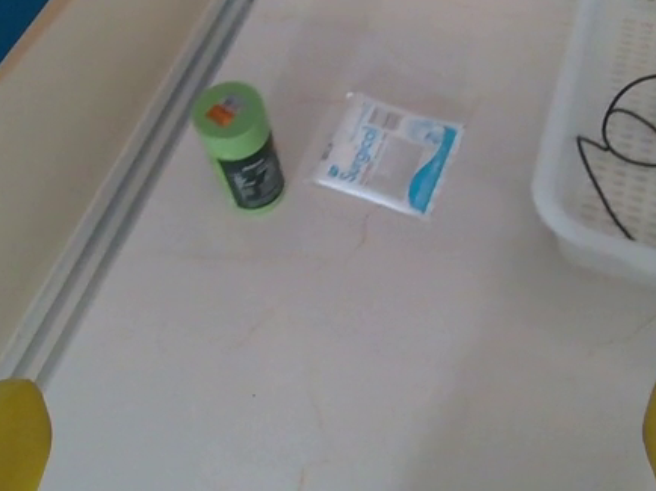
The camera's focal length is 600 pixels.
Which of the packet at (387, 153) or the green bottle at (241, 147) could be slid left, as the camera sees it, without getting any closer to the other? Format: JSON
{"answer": "the green bottle"}
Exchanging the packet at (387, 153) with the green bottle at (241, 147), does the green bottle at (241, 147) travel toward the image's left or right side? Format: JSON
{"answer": "right"}
